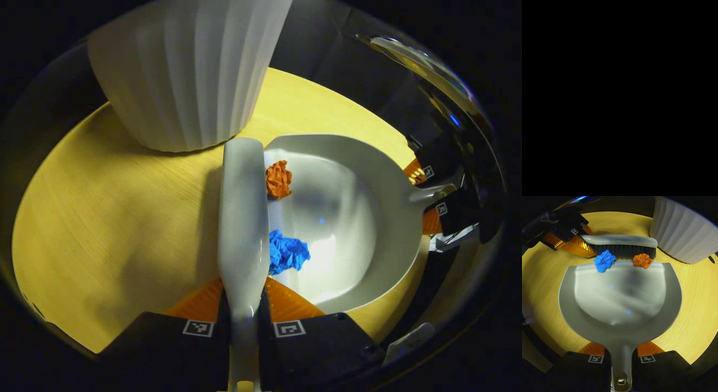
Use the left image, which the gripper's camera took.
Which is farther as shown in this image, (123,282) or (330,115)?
(330,115)

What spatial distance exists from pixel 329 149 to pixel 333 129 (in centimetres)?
8.0

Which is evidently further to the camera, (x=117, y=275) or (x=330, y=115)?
(x=330, y=115)

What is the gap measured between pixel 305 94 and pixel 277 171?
20.6cm

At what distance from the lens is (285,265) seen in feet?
0.409

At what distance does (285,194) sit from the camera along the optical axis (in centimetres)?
14.7

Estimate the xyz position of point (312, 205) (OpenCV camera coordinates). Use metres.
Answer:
(0.049, 0.010, 0.159)

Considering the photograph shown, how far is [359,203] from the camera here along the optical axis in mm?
171

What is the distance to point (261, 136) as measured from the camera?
0.607 feet

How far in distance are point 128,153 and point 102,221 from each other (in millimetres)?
89

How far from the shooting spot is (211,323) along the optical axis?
0.062 m

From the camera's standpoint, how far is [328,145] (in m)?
0.159

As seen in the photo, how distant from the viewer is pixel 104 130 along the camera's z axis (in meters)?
0.147

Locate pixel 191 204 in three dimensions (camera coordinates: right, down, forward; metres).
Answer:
(-0.061, 0.008, 0.144)

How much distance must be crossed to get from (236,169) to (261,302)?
4.04 inches

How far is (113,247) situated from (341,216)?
226 mm

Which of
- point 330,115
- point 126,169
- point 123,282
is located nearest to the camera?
point 123,282

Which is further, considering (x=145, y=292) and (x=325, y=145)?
(x=325, y=145)

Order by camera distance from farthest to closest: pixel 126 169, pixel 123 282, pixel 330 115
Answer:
pixel 330 115 → pixel 126 169 → pixel 123 282

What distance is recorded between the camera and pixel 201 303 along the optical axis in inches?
3.29

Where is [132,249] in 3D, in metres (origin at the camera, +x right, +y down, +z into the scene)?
(-0.112, 0.054, 0.117)

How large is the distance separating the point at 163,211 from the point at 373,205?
0.719 feet

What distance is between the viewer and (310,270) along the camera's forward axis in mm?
140
